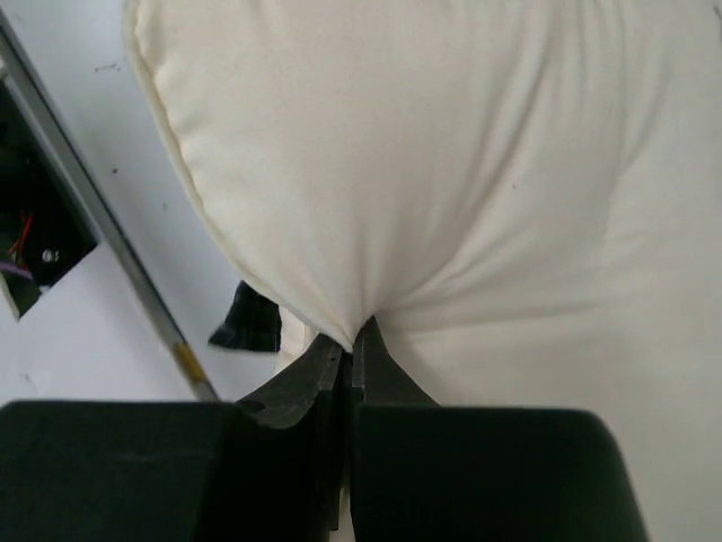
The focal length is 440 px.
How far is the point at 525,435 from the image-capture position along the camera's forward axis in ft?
0.10

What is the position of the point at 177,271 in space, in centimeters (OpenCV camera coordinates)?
(-16.2, 0.3, 37.0)

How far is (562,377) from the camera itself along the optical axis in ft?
0.84

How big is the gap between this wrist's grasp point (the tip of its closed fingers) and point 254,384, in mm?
232

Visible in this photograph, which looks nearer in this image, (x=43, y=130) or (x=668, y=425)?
(x=668, y=425)

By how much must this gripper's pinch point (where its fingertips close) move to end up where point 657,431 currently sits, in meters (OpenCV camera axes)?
(0.179, 0.080, 0.116)

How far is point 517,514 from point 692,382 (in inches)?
11.84

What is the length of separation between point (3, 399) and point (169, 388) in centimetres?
19.1

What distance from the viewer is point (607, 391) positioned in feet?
0.85

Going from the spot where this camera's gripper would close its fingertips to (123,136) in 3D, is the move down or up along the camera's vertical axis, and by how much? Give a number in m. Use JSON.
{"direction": "up", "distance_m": 0.135}

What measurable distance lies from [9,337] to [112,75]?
10.41 inches

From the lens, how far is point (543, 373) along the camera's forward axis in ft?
0.83

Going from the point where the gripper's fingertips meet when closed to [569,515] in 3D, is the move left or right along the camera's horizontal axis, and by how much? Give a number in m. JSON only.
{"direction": "right", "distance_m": 0.019}

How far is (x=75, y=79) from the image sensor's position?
1.310 ft

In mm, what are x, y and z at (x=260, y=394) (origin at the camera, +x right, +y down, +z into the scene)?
(-21, 23, 82)

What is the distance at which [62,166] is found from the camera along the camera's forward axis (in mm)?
395

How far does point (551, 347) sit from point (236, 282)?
0.24m

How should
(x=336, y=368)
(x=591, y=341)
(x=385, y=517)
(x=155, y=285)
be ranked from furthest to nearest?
(x=155, y=285), (x=591, y=341), (x=336, y=368), (x=385, y=517)

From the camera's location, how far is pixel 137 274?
380mm

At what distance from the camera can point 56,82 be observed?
0.41 meters

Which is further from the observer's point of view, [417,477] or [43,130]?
[43,130]

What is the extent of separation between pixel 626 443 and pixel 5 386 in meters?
0.53

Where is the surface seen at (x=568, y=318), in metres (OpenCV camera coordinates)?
(0.114, 0.030, 0.256)

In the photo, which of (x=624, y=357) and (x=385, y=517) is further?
(x=624, y=357)

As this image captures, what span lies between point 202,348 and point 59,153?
8.91 inches

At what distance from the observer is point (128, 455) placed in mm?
31

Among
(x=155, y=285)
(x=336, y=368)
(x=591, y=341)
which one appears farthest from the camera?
(x=155, y=285)
